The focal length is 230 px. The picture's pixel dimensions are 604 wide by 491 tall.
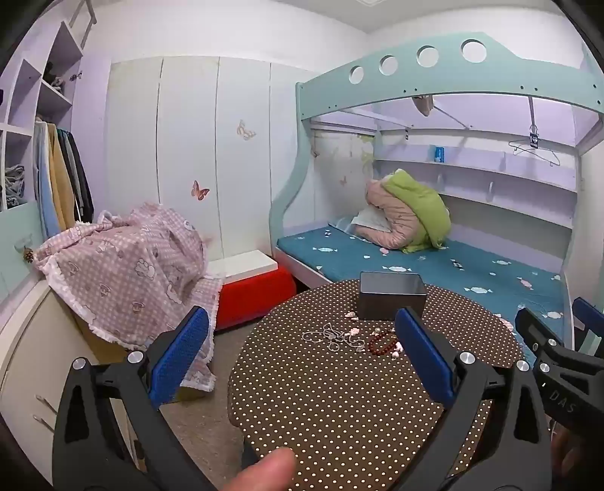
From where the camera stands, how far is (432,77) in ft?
2.26

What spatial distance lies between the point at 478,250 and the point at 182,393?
2109 mm

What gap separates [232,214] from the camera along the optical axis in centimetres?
154.8

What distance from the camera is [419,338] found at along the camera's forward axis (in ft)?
0.27

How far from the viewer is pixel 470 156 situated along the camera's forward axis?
1.34 metres

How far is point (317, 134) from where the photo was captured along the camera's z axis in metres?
1.72

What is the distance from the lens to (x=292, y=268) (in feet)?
5.18

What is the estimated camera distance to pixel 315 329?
0.44 meters

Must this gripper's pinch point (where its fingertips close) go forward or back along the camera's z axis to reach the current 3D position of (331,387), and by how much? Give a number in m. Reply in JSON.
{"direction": "forward", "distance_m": 0.171}

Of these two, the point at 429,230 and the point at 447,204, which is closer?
the point at 429,230

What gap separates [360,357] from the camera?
35.7 centimetres

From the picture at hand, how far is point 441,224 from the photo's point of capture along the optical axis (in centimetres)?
140.1

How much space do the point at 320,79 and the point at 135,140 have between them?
4.123 feet

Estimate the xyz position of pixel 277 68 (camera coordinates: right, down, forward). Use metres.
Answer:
(-0.188, -1.307, 1.373)

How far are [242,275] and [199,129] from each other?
3.212 ft

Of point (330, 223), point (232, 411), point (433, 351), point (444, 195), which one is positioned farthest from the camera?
point (330, 223)

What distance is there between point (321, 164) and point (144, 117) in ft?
4.57

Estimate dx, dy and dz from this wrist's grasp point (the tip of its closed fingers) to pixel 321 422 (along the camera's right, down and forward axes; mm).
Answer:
(25, 205, 110)

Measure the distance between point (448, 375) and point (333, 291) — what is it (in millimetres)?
521

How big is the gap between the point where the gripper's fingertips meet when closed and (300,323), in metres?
0.35

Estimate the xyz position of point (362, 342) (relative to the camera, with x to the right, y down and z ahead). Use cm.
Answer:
(11.1, 18.4, 39.2)

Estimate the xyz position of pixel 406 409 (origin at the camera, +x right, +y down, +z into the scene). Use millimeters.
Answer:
(148, 235, 240)

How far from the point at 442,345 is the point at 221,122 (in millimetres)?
1610

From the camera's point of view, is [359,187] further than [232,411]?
Yes

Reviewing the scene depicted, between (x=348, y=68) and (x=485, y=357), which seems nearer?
(x=485, y=357)

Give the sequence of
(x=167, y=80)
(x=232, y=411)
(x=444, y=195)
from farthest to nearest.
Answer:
(x=444, y=195), (x=167, y=80), (x=232, y=411)

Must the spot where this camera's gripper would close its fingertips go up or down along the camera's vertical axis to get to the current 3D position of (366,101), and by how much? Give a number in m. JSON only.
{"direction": "up", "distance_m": 0.797}
